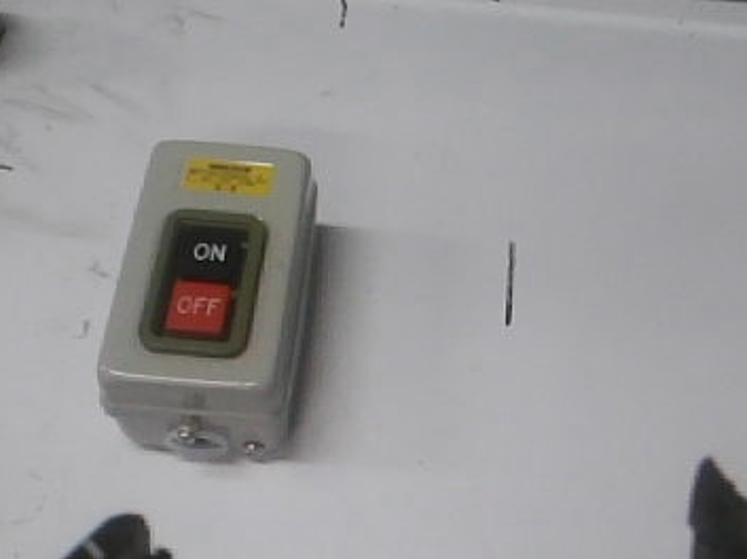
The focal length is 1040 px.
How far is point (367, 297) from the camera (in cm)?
38.7
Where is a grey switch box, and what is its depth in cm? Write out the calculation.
Location: (210, 295)
Endpoints: (185, 456), (231, 148)
Apparent span = √((231 − 185)² + (456 − 148)²) = 311 px
Actual span ≈ 10.5 cm
Distance = focal length × actual span / apparent span = 1040 × 10.5 / 311 = 35.1 cm
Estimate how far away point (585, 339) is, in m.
0.382
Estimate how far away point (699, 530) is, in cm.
10.9
